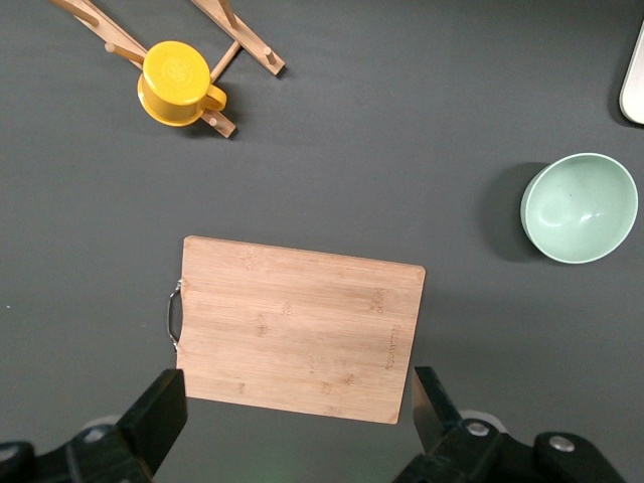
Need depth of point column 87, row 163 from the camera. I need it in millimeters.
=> Looks like 528 millimeters.
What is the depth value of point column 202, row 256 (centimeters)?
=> 53.5 centimeters or so.
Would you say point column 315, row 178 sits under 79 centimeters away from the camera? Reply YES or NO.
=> YES
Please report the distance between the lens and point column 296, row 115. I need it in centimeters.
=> 51.1 centimeters or so.
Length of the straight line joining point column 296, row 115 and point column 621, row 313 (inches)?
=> About 20.8 inches apart.
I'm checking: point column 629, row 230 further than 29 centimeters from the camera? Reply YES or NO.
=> YES
